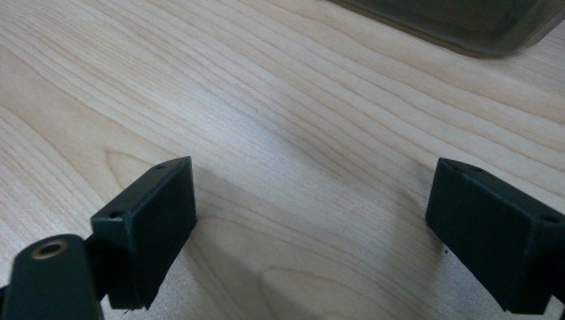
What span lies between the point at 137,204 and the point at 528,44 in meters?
0.177

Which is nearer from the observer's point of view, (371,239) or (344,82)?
(371,239)

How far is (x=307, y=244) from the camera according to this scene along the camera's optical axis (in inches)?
3.80

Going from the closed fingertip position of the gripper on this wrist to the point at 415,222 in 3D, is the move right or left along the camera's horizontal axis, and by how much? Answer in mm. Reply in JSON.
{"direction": "right", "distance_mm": 37}

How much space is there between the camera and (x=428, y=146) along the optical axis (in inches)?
4.47

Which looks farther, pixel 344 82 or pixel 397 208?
pixel 344 82

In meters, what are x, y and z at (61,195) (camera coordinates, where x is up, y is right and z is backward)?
(-0.013, -0.081, -0.105)

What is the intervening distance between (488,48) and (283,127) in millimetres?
103

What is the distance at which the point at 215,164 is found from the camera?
11.1 centimetres

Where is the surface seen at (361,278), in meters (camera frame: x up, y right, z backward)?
(-0.037, 0.025, -0.091)

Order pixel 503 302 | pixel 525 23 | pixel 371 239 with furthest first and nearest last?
pixel 525 23 > pixel 371 239 > pixel 503 302

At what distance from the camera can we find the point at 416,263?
0.093m

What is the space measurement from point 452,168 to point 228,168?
0.242 ft

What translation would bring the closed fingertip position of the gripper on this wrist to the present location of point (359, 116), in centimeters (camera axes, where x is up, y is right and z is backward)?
(2.4, 2.3, -0.8)

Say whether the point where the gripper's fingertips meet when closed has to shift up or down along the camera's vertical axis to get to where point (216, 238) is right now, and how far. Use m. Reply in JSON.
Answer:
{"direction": "down", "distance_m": 0.020}

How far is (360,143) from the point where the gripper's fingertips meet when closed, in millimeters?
26

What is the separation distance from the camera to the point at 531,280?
0.197ft

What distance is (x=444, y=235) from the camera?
0.083 metres

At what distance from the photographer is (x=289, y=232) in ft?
0.323

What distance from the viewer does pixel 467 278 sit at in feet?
0.299

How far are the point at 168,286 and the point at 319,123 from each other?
3.14 inches

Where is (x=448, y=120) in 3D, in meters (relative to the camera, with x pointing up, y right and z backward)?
(0.016, 0.069, -0.119)

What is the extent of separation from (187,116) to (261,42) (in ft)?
0.176

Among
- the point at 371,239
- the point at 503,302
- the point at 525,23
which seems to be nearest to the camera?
the point at 503,302

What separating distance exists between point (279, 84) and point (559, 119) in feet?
0.385

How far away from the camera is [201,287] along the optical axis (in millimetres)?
91
